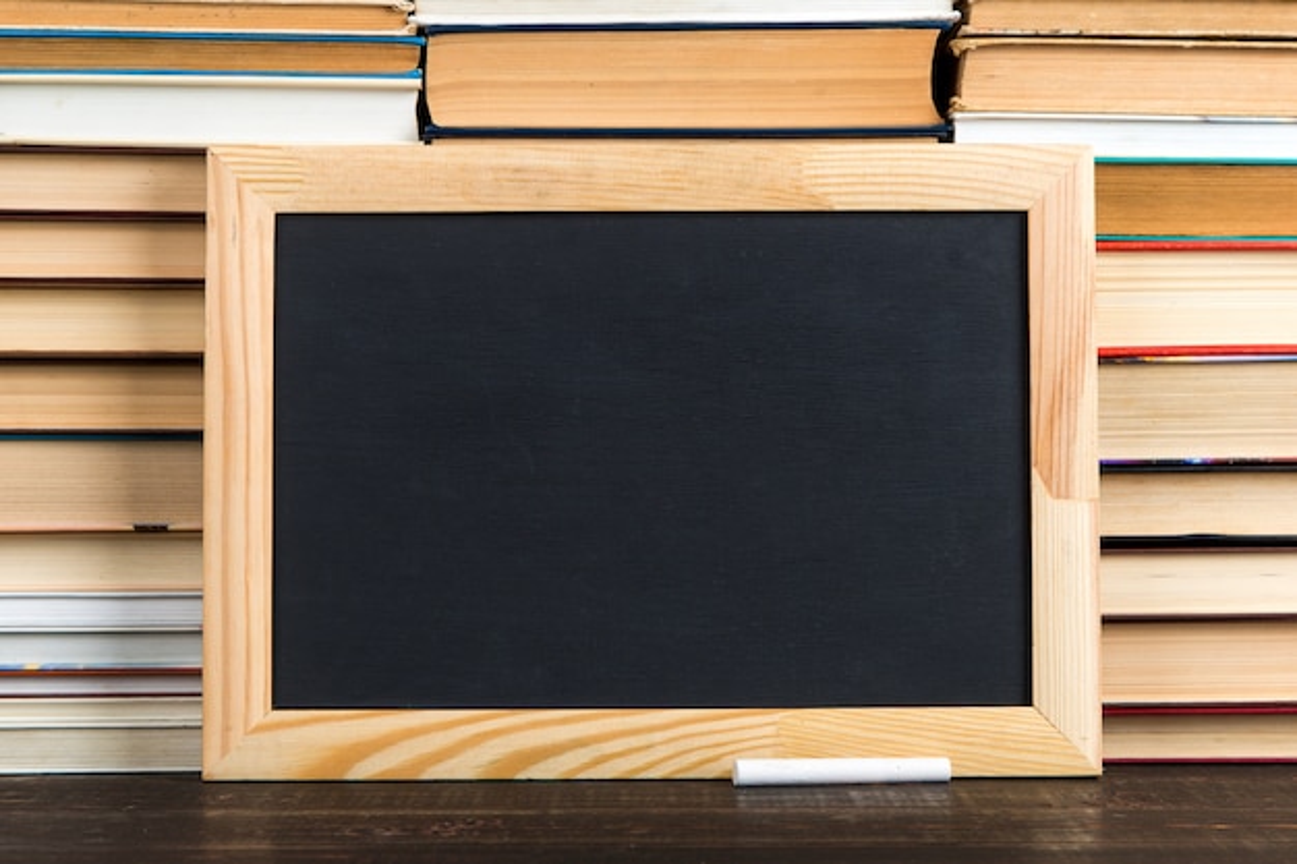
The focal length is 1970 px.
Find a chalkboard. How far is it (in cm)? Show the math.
Location: (647, 461)
Edge pixels: (212, 461), (1094, 467)
Apparent size = sqrt((1094 - 212)^2 + (467 - 461)^2) = 882 px
True size ≈ 31.5 cm
Distance from the camera = focal length * true size / apparent size = 1970 * 31.5 / 882 = 70.4 cm
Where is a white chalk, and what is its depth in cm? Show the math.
Location: (840, 771)
Edge pixels: (734, 771), (949, 769)
Apparent size = sqrt((949 - 734)^2 + (771 - 769)^2) = 215 px
True size ≈ 7.5 cm
Distance from the camera = focal length * true size / apparent size = 1970 * 7.5 / 215 = 68.7 cm
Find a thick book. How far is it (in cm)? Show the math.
Location: (682, 79)
Edge pixels: (425, 79), (931, 79)
Apparent size = 931 - 425 = 506 px
True size ≈ 18.7 cm
Distance from the camera = focal length * true size / apparent size = 1970 * 18.7 / 506 = 72.8 cm
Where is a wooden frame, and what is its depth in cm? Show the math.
Location: (645, 185)
Edge pixels: (210, 471), (1092, 434)
Apparent size = sqrt((1092 - 210)^2 + (471 - 434)^2) = 883 px
True size ≈ 31.3 cm
Distance from the camera = focal length * true size / apparent size = 1970 * 31.3 / 883 = 69.8 cm
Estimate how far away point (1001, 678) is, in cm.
70.0
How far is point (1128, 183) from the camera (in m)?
0.736
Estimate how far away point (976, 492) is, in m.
0.704
